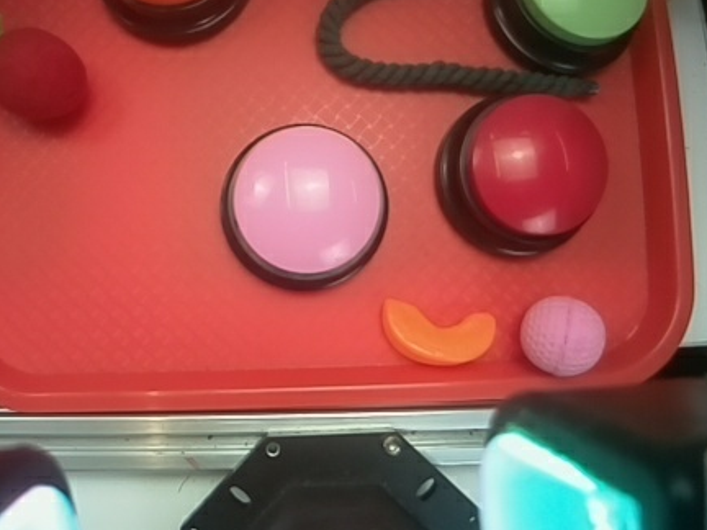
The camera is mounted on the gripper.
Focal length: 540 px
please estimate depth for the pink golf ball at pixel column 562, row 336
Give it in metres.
About 0.273 metres.

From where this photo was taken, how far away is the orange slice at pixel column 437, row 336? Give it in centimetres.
About 29.0 centimetres.

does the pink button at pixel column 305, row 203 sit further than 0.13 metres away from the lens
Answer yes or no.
Yes.

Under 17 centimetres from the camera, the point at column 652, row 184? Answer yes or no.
No.

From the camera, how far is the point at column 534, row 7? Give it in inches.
About 11.6 inches.

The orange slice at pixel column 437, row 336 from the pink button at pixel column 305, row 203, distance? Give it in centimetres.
About 9.9 centimetres.

